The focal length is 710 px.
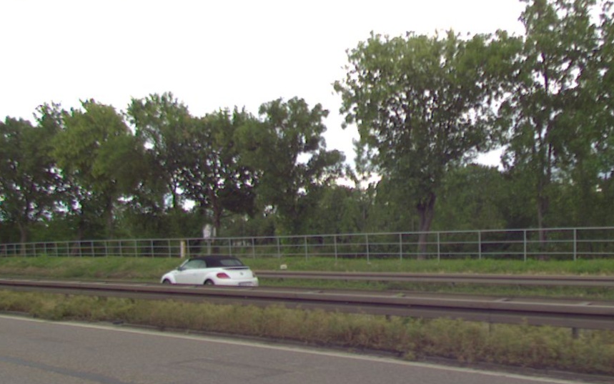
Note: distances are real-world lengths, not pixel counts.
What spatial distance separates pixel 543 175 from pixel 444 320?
2121cm

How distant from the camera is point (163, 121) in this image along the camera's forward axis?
50296mm

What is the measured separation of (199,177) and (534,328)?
4189 cm

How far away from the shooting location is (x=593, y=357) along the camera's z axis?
26.9 ft

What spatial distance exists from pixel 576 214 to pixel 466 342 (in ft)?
85.6

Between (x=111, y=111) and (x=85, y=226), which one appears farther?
(x=85, y=226)

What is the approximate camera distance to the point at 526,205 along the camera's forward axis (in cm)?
3157

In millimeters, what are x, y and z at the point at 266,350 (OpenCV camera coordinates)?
(-626, 2392, 11024)

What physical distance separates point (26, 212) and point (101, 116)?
1774 centimetres

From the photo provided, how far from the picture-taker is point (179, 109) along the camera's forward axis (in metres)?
54.3

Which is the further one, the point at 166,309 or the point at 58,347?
the point at 166,309

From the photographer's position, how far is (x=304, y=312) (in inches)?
474

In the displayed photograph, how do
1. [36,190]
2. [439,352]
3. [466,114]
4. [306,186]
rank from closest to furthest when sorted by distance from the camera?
1. [439,352]
2. [466,114]
3. [306,186]
4. [36,190]

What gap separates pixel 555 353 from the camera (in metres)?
8.52

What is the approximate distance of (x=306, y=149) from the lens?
41.5 meters

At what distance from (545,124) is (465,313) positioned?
2767 cm

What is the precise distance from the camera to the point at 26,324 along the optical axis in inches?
649

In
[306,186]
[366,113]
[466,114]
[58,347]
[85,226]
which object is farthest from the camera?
[85,226]

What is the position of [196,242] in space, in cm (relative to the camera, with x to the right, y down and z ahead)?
(-768, 343, 5058)

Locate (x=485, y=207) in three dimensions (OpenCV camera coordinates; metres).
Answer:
(9.86, 0.79, 38.68)

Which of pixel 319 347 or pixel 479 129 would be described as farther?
pixel 479 129

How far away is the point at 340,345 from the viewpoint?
10870mm

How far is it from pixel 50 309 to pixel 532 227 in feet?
71.7
